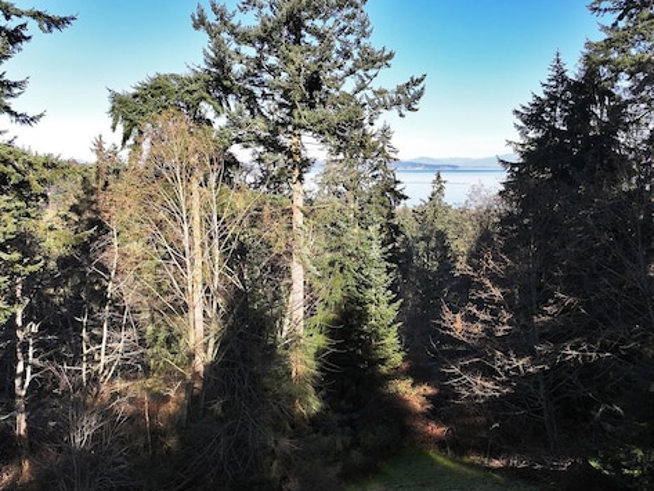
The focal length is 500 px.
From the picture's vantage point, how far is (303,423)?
17.5m

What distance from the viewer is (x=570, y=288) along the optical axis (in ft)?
54.3

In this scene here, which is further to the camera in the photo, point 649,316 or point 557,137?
point 557,137

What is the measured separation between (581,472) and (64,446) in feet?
40.5

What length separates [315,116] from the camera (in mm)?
15837

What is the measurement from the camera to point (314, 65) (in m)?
16.0

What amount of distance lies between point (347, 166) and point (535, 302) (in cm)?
830

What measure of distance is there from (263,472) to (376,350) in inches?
342

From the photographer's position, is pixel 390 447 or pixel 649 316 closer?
pixel 649 316

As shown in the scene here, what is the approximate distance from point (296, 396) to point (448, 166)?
46.1m

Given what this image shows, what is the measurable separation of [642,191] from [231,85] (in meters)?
13.0

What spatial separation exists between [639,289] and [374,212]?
1449 cm

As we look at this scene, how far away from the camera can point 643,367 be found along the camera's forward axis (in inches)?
440

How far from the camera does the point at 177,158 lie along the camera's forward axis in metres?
15.3

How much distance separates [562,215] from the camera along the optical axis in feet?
55.9

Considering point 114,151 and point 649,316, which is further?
point 114,151

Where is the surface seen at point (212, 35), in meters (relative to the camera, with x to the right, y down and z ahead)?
(-3.71, -6.83, 16.23)

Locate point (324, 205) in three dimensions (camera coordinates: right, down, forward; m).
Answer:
(-0.09, -1.47, 18.21)

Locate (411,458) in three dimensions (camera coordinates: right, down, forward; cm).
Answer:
(331, 830, 1998)

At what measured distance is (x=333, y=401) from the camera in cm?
2117

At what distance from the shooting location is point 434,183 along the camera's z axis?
52.9 meters

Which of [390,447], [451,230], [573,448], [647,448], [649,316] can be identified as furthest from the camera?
[451,230]

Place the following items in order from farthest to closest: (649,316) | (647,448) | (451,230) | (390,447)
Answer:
(451,230) > (390,447) > (649,316) > (647,448)
